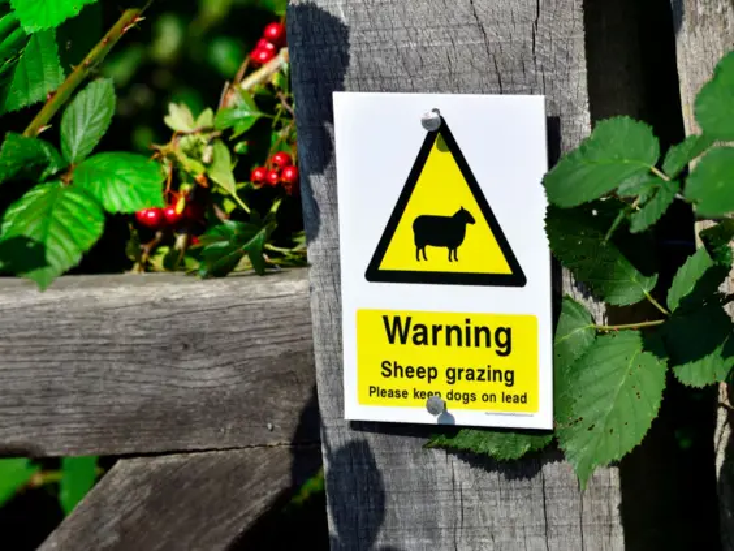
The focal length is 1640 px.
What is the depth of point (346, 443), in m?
1.061
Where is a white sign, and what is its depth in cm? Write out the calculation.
Position in the image: (444, 259)
Edges: (431, 95), (457, 423)
Span in pixels = √((457 − 431)² + (423 − 95)²) = 329 px
Actual span ≈ 19.9 cm
Depth = focal length × actual span / span in pixels = 1640 × 19.9 / 329 = 99.2 cm
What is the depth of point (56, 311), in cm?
123.7
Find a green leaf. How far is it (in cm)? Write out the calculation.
Position in the image: (608, 401)
Edges: (575, 473), (639, 334)
Span in pixels = √((639 − 575)² + (473 − 334)²) = 153 px
Actual span ≈ 8.9 cm
Depth = focal length × actual span / span in pixels = 1640 × 8.9 / 153 = 95.4 cm
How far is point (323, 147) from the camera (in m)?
1.022
